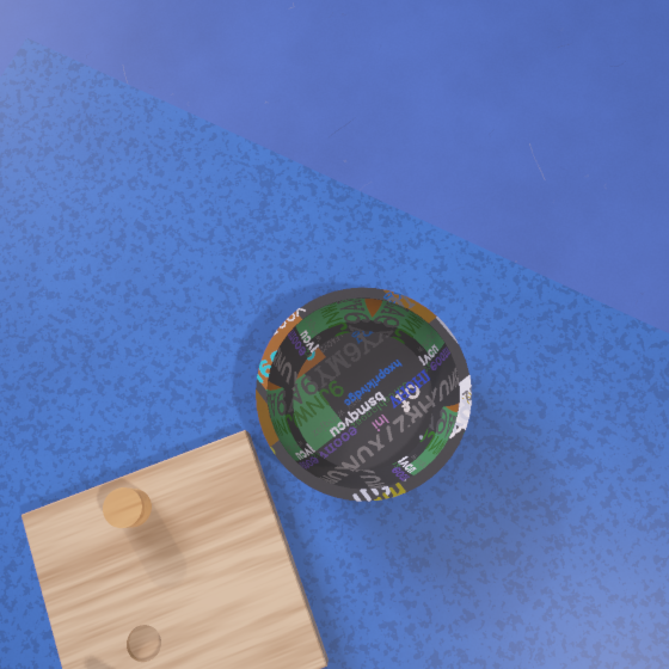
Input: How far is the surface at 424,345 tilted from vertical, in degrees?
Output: around 28 degrees
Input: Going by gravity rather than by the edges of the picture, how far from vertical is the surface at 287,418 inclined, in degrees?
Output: around 32 degrees
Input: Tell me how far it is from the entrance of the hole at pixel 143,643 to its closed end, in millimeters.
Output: around 3 mm
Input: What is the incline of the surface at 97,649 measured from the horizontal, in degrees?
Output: around 0 degrees
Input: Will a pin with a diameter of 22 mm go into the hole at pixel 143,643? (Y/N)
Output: N
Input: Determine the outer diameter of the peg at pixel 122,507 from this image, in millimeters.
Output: around 14 mm
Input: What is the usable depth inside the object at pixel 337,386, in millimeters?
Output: around 21 mm
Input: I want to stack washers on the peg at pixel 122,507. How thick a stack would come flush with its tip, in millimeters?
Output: around 13 mm
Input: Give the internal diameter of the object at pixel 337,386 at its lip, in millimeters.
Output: around 69 mm
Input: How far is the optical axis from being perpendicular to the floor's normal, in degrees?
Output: around 77 degrees
